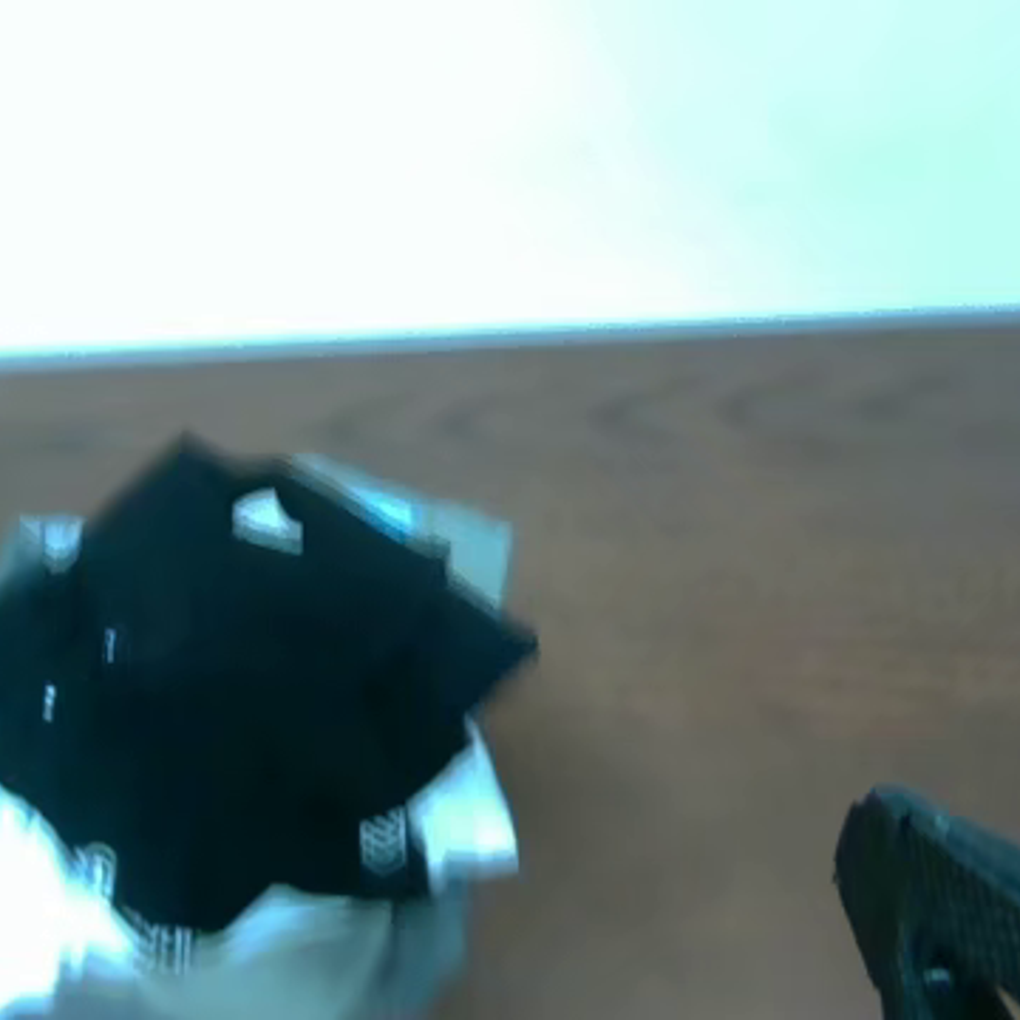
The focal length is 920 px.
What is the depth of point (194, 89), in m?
0.579
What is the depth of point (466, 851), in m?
0.388
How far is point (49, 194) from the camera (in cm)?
62.7
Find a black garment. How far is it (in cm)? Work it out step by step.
Location: (270, 678)
Edge pixels: (25, 576), (400, 805)
Apparent span = √((400 − 25)² + (805 − 576)²) = 439 px
Real span ≈ 18.2 cm
Depth = focal length × real span / apparent span = 920 × 18.2 / 439 = 38.1 cm
